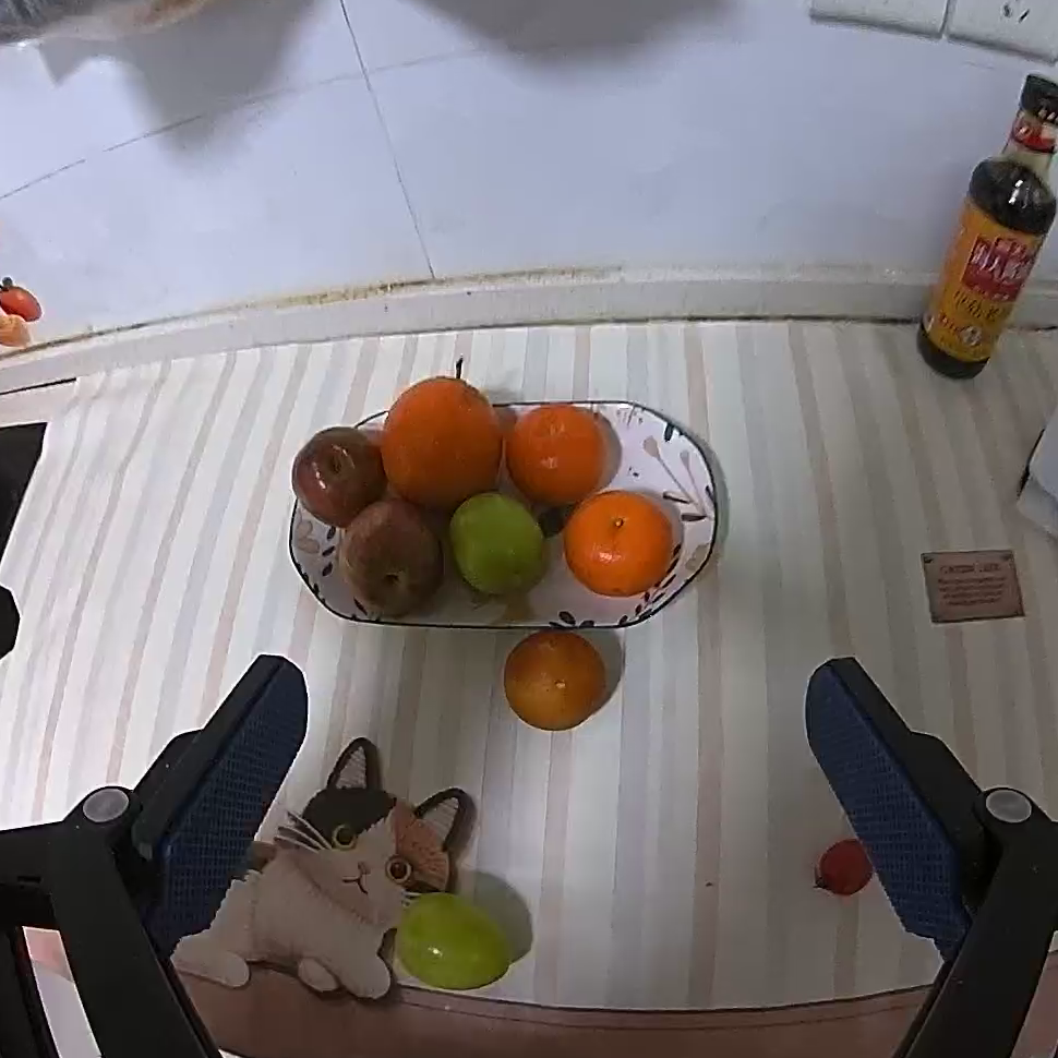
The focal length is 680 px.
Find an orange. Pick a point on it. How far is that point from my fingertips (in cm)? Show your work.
Where the fingertips would meet: pixel (559, 665), depth: about 12.9 cm
Orange: pixel (615, 537), depth: about 37.1 cm
Forward = object depth - fingertip depth = 37.1 - 12.9 = 24.2 cm
Right of the fingertips: about 3.3 cm
Down from the fingertips: about -0.4 cm
Total distance = sqrt(forward^2 + right^2 + down^2) = sqrt(24.2^2 + 3.3^2 + (-0.4)^2) = 24.4 cm
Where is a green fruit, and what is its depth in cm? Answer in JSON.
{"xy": [452, 946], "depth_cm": 27.6}
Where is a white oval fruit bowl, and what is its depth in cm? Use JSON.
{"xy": [658, 458], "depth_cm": 44.1}
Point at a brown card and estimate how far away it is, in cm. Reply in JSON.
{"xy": [973, 581], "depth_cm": 38.1}
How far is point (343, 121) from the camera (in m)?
0.382
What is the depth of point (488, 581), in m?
0.383
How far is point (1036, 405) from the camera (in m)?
0.440
